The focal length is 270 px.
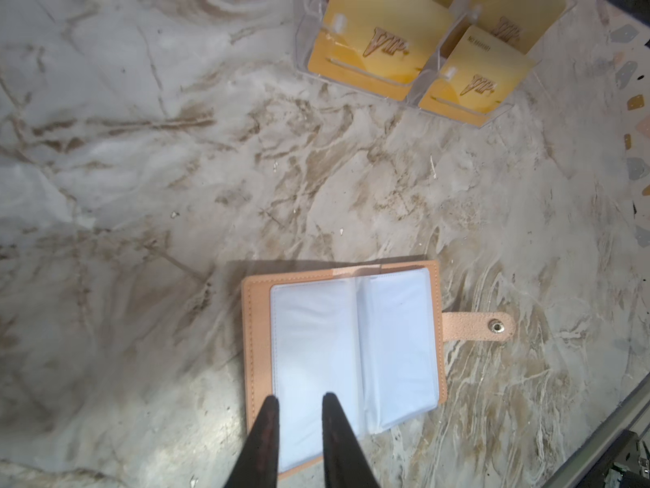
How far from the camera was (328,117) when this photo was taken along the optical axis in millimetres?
185

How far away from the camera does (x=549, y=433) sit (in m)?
0.303

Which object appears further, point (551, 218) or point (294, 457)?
point (551, 218)

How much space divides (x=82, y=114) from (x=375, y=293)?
0.180m

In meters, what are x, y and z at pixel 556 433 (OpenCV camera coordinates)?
(0.246, 0.190, 0.310)

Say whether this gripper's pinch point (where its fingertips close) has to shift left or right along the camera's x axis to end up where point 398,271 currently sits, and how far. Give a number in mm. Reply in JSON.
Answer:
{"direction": "right", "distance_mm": 60}

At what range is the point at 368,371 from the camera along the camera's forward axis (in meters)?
0.183

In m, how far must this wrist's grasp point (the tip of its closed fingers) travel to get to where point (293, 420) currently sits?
0.073

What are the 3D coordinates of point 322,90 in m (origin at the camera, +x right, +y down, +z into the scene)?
(-0.003, -0.094, 0.184)

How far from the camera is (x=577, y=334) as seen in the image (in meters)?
0.352

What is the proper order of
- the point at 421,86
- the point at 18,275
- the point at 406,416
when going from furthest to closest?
the point at 421,86 > the point at 406,416 > the point at 18,275

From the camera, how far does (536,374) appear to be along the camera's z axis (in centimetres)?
29.8

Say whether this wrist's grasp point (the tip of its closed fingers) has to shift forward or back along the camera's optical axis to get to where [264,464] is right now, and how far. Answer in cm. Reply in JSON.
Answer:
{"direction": "back", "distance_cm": 2.9}

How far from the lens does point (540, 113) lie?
13.46 inches

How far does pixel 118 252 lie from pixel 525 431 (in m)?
0.371

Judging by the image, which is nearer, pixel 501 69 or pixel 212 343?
pixel 212 343

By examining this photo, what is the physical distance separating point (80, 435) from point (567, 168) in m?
0.505

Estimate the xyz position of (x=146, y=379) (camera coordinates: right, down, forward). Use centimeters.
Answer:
(-8.4, 5.9, 11.8)

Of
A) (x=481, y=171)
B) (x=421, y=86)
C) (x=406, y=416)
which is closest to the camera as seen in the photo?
(x=406, y=416)

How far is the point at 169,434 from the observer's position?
12.2cm

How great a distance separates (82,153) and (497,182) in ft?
1.060

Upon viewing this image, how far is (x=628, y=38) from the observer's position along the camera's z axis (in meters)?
0.519

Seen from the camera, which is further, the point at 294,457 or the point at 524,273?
the point at 524,273

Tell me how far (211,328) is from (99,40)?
13.7 cm

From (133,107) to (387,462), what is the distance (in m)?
0.250

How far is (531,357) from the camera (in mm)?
294

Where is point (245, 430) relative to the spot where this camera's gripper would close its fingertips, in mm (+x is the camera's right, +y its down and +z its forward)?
(-34, 40, 47)
